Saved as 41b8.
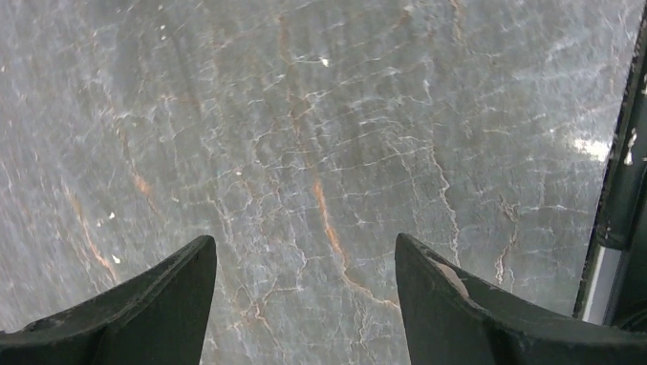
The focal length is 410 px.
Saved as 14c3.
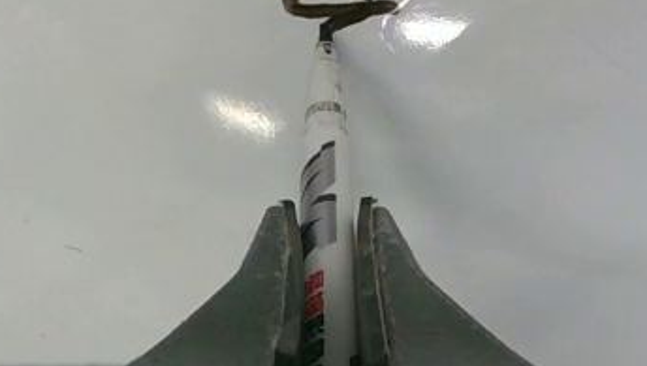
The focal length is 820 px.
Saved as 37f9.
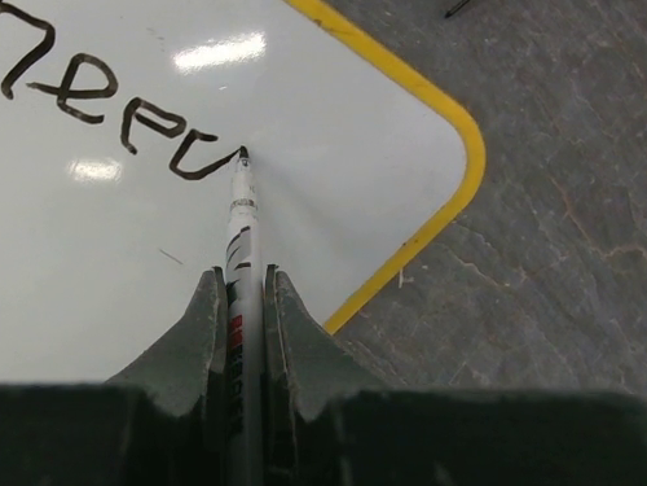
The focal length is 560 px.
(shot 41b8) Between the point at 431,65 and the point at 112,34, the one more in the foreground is the point at 431,65.
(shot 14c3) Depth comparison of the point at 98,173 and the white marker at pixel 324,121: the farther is the point at 98,173.
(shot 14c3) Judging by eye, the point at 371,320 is 9.1 centimeters from the camera.
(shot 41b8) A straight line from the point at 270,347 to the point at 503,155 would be 24.1 centimeters long.
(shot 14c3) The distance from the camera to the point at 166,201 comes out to 22.2 centimeters.
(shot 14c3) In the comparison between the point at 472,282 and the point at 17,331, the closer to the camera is the point at 472,282.
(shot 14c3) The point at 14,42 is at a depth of 22.1 centimeters.
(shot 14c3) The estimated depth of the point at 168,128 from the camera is 21.3 centimeters.
